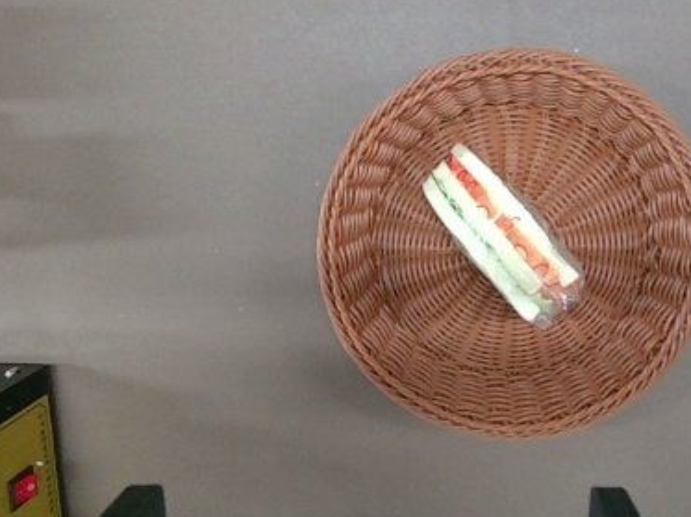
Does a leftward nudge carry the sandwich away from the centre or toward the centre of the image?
toward the centre
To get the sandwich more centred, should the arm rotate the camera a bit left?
no
